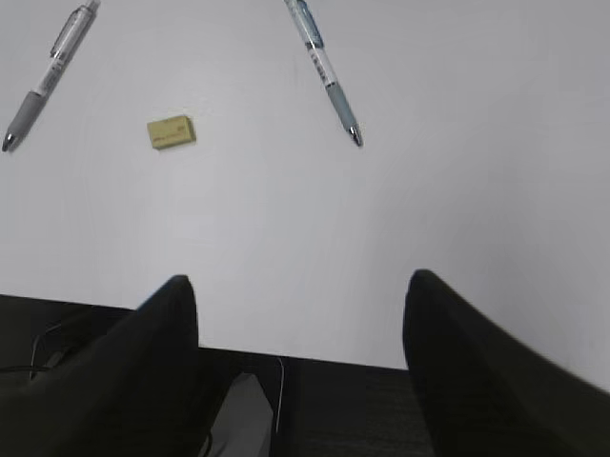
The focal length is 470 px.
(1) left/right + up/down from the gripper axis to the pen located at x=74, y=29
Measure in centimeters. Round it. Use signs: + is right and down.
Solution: -18, -5
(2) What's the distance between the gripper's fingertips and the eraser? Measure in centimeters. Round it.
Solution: 29
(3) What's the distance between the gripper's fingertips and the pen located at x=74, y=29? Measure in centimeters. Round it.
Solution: 36
